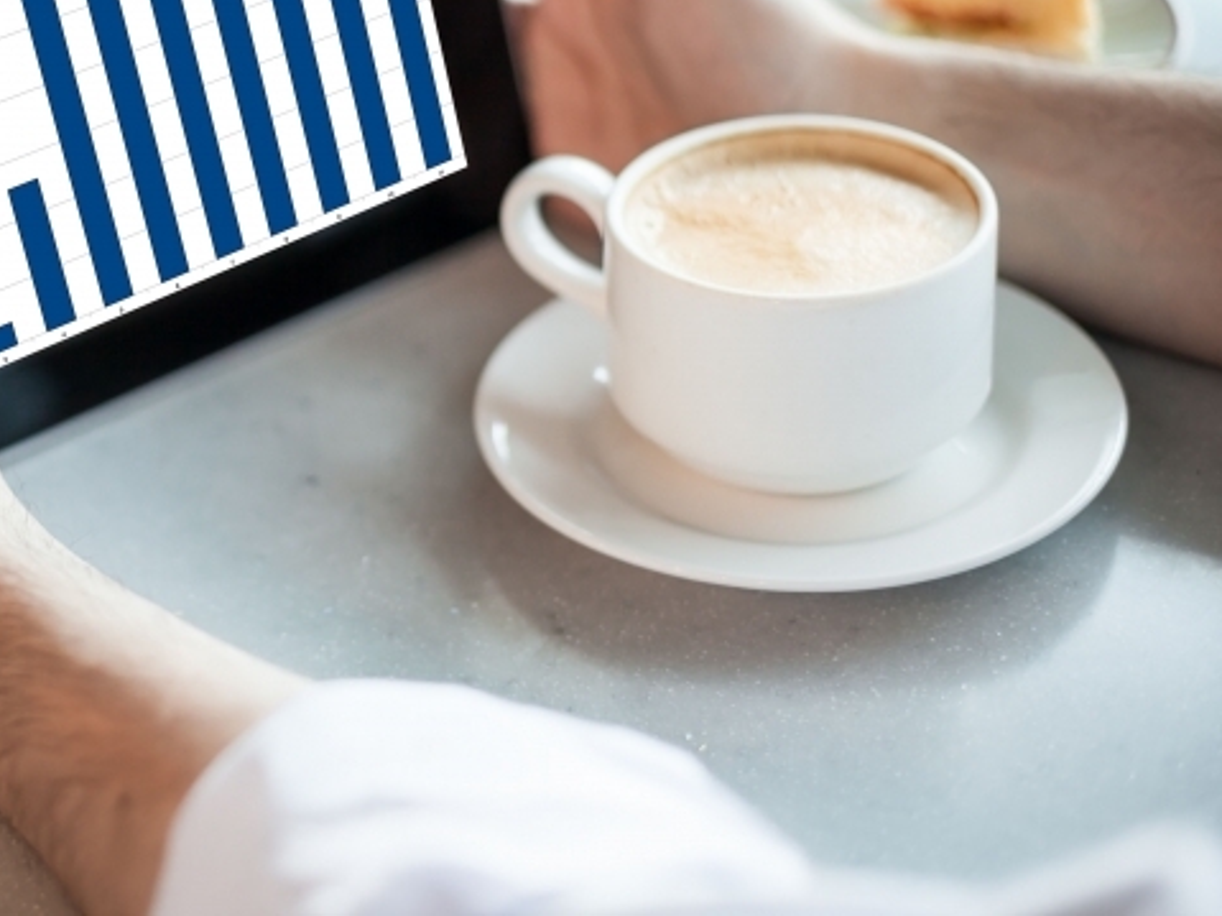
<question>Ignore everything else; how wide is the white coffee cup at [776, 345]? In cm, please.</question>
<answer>About 12 cm.</answer>
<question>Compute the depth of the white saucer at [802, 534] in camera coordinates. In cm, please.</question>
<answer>About 66 cm.</answer>
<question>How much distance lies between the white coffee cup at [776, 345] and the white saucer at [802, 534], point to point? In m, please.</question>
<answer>About 0.05 m.</answer>
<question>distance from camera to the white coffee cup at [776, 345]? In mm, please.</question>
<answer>About 643 mm.</answer>
